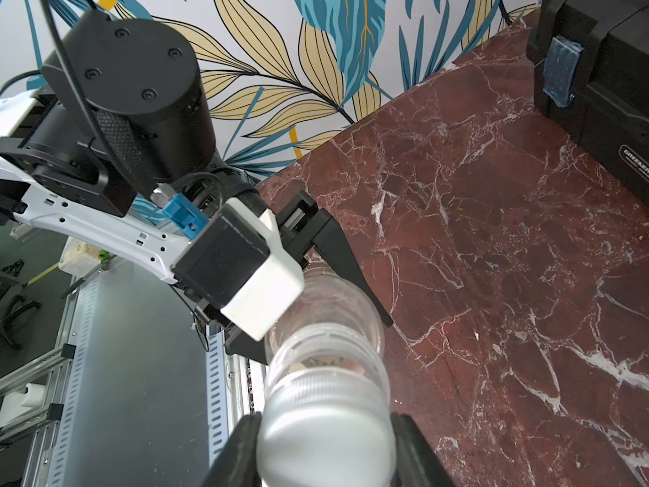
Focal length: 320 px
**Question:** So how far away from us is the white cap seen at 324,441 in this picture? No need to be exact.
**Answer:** Approx. 8 cm.

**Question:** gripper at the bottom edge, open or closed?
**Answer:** Closed around an object

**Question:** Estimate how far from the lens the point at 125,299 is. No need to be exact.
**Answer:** Approx. 76 cm.

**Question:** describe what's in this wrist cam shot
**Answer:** A clear container with a white lid sits between the near gripper's jaws and another robot arm's gripper, with a reddish-brown marbled surface, a black case and leaf-patterned wall behind.

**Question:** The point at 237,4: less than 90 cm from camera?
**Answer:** Yes.

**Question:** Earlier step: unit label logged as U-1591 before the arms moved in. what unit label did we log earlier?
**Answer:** The unit label logged earlier was U-1591.

